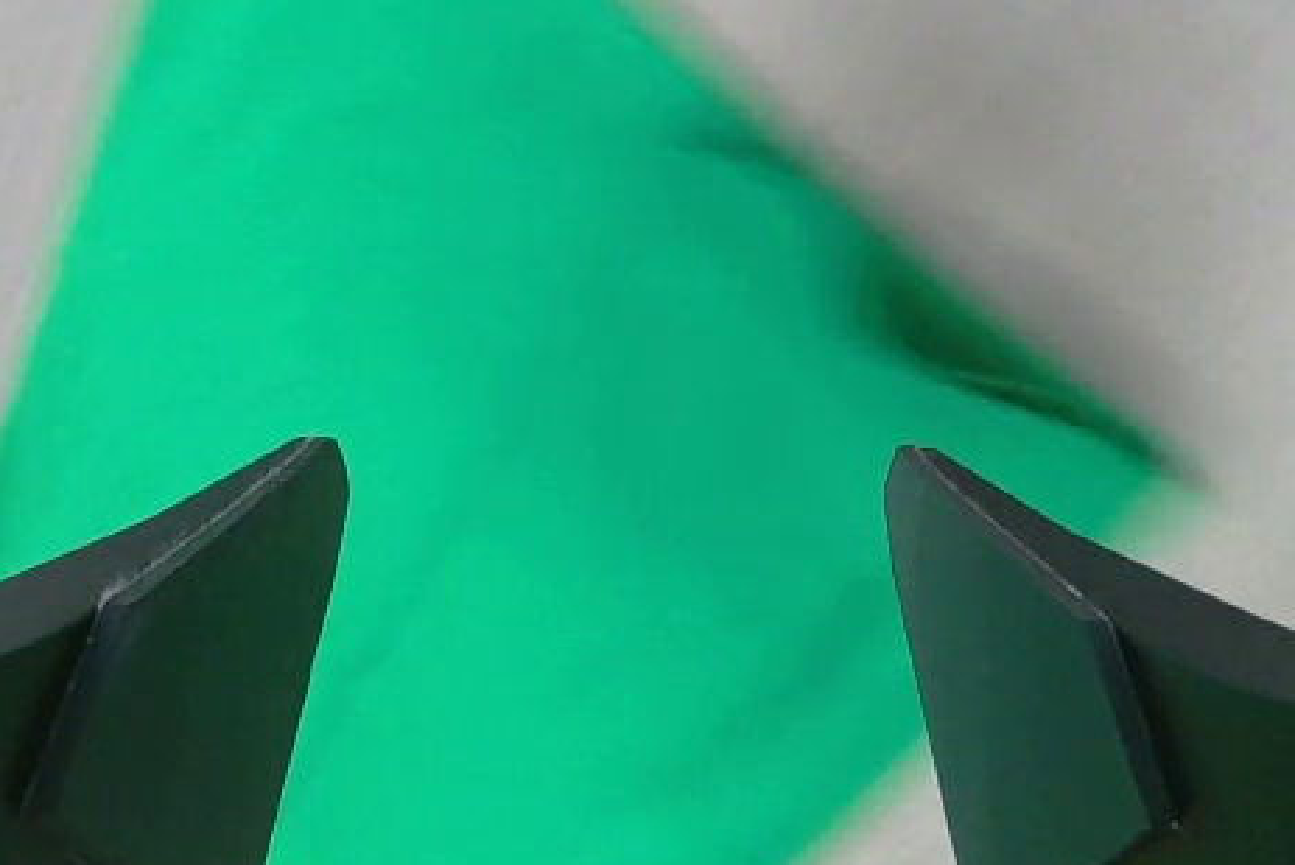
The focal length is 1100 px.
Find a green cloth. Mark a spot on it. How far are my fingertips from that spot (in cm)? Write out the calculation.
Where the fingertips would meet: pixel (607, 467), depth ~ 14.9 cm
Green cloth: pixel (420, 208), depth ~ 30.3 cm
Ahead = object depth - fingertip depth = 30.3 - 14.9 = 15.4 cm
Right of the fingertips ~ -5.4 cm
Down from the fingertips ~ -5.3 cm
Distance = sqrt(ahead**2 + right**2 + down**2) = sqrt(15.4**2 + (-5.4)**2 + (-5.3)**2) = 17.2 cm
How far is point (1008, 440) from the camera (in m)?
0.24
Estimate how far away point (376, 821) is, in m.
0.37
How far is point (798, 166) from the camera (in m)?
0.25
